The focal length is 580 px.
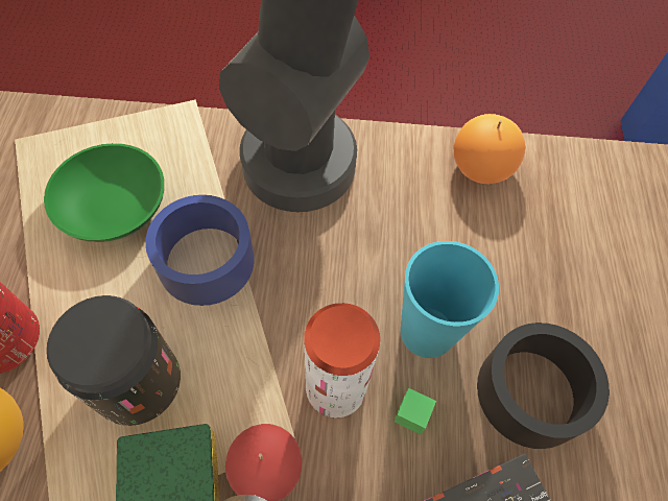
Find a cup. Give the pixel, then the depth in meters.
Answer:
[446,295], 0.523 meters

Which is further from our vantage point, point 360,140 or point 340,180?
point 360,140

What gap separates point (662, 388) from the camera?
52.3cm

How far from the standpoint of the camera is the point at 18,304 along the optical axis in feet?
1.601

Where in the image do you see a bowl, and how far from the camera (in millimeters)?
(104, 192), 598 millimeters

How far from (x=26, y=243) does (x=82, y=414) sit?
0.189 meters

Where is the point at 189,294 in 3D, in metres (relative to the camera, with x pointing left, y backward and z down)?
(0.132, -0.524, 0.040)

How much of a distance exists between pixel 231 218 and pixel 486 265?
0.791 feet

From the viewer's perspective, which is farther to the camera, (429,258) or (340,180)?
(340,180)

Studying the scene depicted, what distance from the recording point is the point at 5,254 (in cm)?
56.7

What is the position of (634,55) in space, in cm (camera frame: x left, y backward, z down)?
(-103.7, -198.9, -67.2)

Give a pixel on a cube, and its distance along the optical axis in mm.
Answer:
(414, 411), 481 mm

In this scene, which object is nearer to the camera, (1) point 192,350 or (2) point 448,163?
(1) point 192,350

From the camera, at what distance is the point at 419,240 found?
23.21 inches

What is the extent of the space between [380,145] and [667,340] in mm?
348

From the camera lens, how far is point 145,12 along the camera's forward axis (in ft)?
6.617

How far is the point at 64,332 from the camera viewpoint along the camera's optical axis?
412 millimetres

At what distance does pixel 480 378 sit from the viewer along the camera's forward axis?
1.673ft

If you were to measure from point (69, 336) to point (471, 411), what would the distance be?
334mm

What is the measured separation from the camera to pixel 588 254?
58.8 cm
